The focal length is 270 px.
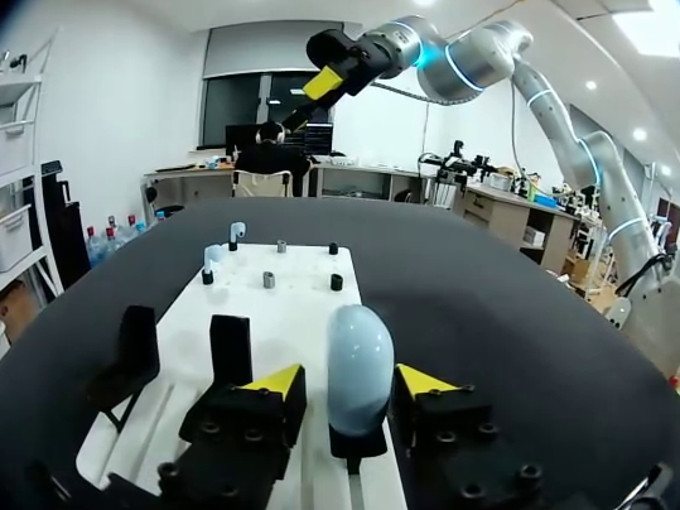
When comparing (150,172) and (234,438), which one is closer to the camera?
(234,438)

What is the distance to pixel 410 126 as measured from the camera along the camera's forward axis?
242.9cm

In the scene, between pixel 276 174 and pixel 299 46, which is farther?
pixel 299 46

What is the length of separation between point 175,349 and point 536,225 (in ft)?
7.61

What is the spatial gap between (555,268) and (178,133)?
395.2 cm

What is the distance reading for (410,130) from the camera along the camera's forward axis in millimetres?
2440

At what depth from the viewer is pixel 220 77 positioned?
2.31m

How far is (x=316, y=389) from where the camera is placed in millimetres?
132

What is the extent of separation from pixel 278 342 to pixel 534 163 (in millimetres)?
3410

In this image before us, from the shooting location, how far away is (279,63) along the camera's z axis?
2.26 metres

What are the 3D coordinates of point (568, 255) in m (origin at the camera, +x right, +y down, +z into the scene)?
(1.927, -0.021, 1.634)

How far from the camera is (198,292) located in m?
0.21

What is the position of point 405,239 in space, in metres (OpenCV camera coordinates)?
(0.103, -0.025, 0.408)

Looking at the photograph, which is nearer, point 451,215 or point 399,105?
point 451,215

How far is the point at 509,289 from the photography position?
0.27m

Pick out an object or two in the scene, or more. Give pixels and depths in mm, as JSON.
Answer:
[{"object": "case", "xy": [360, 356], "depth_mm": 84}]

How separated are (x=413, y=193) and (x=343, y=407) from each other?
8.431ft

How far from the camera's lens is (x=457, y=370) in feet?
0.51
